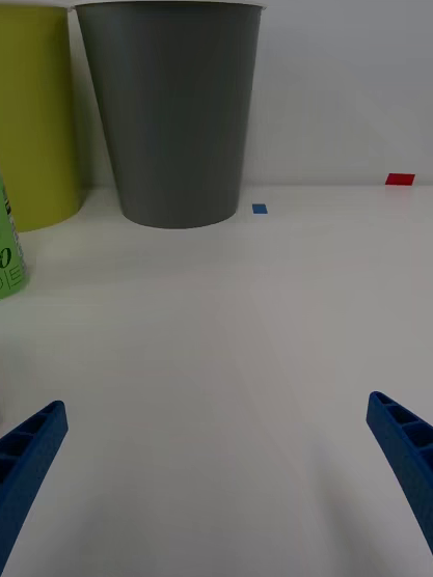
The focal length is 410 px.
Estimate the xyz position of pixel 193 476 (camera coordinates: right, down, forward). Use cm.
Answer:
(-1.2, 9.9, 21.1)

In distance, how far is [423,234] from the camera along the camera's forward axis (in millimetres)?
488

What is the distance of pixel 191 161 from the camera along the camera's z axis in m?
0.45

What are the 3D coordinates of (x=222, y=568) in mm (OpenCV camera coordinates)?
(3, 121, 174)

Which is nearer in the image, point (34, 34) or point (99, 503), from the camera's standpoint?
point (99, 503)

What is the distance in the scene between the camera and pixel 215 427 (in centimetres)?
23.9

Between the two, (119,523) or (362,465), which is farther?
(362,465)

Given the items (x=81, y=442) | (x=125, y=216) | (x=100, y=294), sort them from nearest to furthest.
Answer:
(x=81, y=442) → (x=100, y=294) → (x=125, y=216)

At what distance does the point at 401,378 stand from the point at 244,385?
10.8cm

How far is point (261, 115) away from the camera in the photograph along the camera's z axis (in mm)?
592

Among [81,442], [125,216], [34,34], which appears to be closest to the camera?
[81,442]

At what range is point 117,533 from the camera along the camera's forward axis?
7.35 inches

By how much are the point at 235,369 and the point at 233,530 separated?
110 millimetres

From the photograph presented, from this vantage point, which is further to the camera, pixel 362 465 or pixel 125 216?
pixel 125 216

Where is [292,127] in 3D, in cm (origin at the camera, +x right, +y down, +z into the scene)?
(11.3, -24.0, 60.4)

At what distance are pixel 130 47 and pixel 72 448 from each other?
0.35 meters

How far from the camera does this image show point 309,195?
0.61m

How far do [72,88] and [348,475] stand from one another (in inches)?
19.52

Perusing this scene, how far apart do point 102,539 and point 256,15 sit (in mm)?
460

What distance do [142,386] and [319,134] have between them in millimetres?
498

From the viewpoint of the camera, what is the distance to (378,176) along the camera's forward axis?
0.65 metres

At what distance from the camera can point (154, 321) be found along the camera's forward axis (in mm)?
331

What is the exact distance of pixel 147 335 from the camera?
315 millimetres
